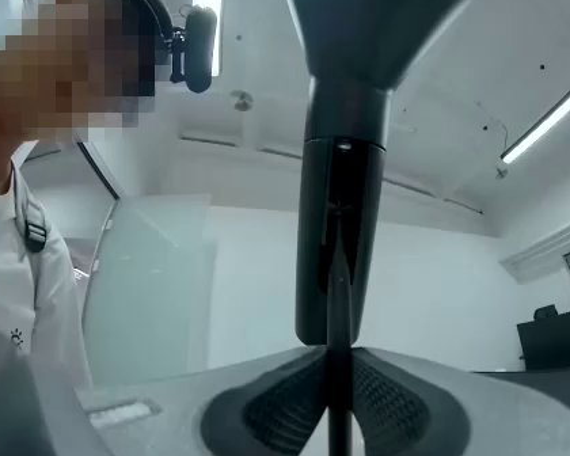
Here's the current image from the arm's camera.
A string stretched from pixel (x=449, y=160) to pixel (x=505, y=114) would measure 1.02 m.
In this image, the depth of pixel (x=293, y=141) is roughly 2.68 m.
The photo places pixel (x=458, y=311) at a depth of 1.66 m.
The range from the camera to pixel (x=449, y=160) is 2.33 m.
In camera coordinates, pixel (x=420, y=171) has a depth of 2.66 m.
